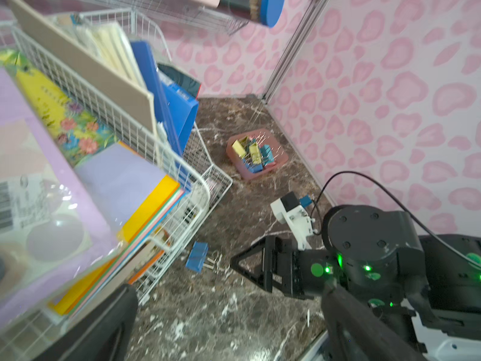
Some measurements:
In camera coordinates, the marble seen at (x=206, y=316) has a depth of 37.3 centimeters.
Relative to where the gripper currently aims, the marble seen at (x=206, y=316) lies 4.1 centimeters left and 29.2 centimeters down.
